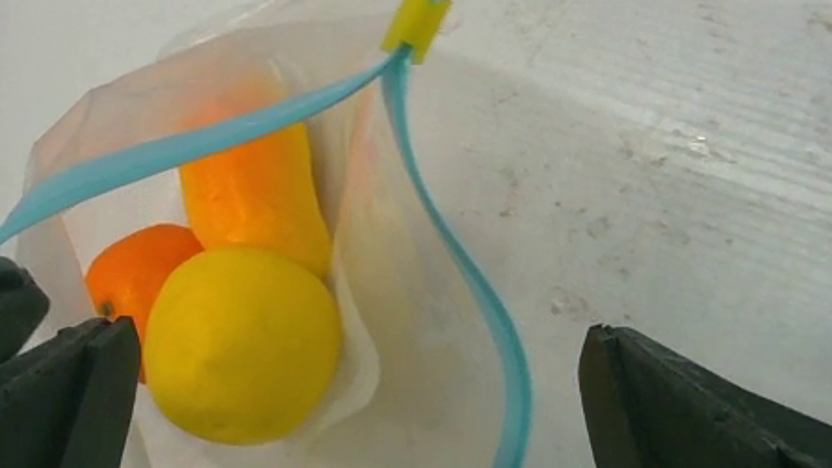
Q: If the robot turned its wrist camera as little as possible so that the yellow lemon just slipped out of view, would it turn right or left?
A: right
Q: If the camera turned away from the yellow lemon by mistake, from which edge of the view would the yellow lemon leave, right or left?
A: left
